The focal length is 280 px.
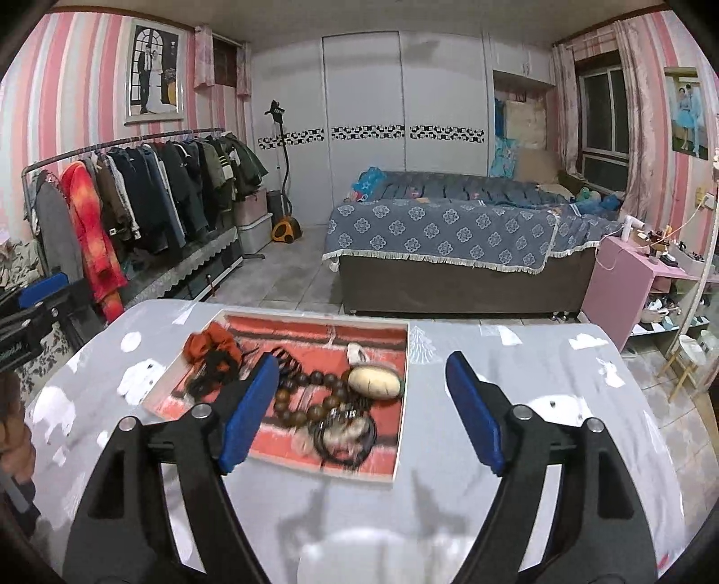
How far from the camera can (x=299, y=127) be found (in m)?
2.98

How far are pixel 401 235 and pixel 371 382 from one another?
47.30 inches

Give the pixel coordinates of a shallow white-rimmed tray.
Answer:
(401, 395)

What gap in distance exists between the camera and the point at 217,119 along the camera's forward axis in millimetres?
2378

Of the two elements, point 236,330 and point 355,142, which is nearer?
point 236,330

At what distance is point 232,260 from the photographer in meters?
2.46

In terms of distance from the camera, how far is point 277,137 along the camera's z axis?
120.28 inches

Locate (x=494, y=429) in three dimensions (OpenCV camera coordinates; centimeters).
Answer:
(4.0, 4.3, 6.8)

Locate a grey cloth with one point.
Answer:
(539,404)

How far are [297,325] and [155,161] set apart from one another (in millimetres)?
1634

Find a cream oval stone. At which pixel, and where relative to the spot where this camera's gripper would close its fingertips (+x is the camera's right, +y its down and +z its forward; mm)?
(374,382), offset (14, 65, 150)

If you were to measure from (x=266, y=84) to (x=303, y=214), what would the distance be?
1876 millimetres

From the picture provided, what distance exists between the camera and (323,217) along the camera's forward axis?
3.48 meters

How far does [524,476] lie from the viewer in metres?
0.05

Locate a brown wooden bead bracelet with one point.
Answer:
(309, 395)

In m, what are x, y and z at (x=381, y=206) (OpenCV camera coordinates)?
(0.114, -0.404, 1.370)

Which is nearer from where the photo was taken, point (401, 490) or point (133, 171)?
point (401, 490)

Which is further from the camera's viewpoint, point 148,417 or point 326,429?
point 148,417

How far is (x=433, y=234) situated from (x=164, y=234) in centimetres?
162.4

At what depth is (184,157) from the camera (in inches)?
57.64

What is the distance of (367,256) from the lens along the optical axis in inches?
58.46
